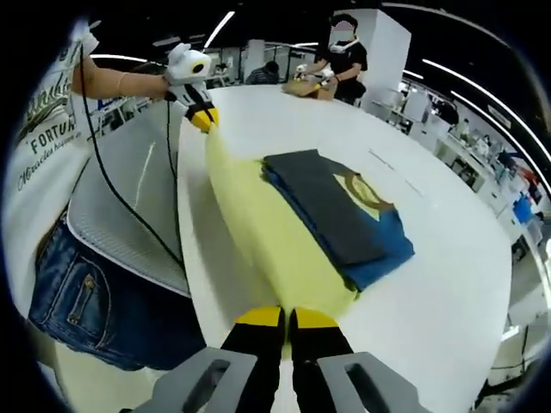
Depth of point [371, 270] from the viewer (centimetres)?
Maybe 23.2 centimetres.
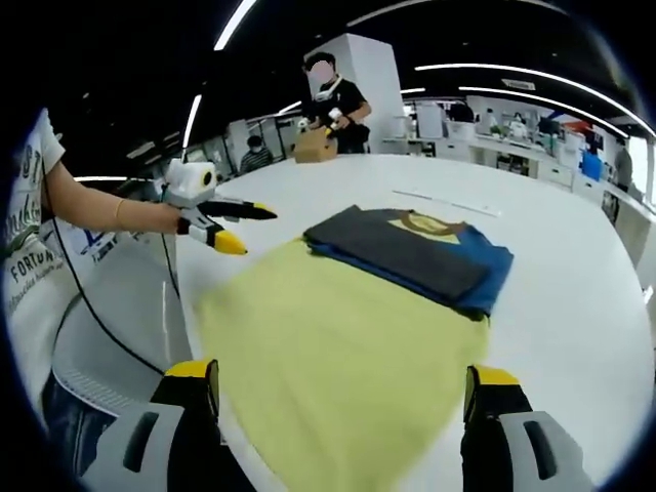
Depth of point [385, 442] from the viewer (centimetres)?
Maybe 12.1 centimetres.
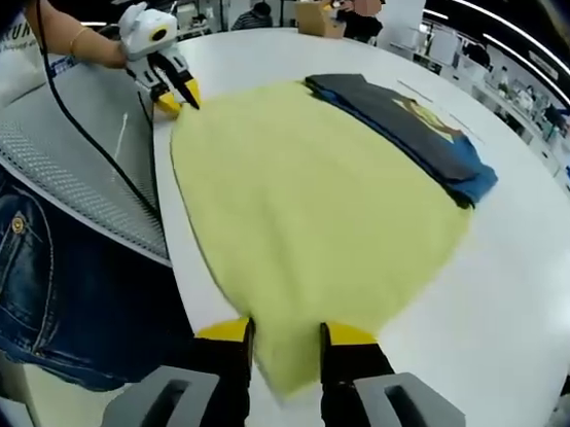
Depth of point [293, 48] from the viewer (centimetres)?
Maybe 58.9 centimetres.
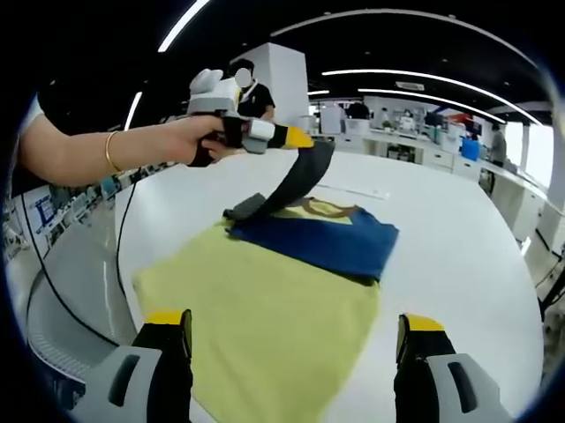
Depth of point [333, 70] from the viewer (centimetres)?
Maybe 373.7 centimetres.
